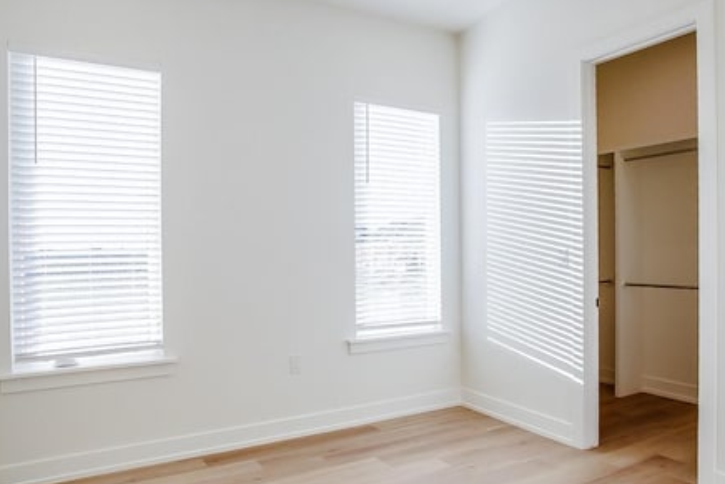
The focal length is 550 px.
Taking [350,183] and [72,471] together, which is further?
[350,183]

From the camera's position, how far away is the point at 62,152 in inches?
122

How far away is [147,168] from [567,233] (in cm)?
261

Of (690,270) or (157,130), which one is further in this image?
(690,270)

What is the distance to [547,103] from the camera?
367 cm

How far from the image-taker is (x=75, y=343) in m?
3.12

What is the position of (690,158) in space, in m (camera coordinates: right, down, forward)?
(2.66, -0.67, 4.43)

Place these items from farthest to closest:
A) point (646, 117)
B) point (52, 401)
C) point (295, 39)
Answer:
point (646, 117), point (295, 39), point (52, 401)

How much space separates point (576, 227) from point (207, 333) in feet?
7.86

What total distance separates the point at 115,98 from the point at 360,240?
179 centimetres

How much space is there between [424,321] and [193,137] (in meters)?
2.18

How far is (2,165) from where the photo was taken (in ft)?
9.67

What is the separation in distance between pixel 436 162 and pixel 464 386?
1.81 metres

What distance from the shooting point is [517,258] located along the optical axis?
3.90 metres

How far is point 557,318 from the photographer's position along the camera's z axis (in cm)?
357

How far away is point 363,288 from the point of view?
404 centimetres

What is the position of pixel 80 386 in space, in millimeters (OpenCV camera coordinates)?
(-1546, 797, 3078)

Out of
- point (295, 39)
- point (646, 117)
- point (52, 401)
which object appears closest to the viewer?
point (52, 401)

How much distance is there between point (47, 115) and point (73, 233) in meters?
0.65

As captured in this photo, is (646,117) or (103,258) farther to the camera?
(646,117)

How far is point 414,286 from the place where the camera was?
4.29m

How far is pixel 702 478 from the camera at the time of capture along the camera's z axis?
273cm

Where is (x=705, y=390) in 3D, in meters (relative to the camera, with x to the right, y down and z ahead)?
(1.75, 0.75, 2.74)
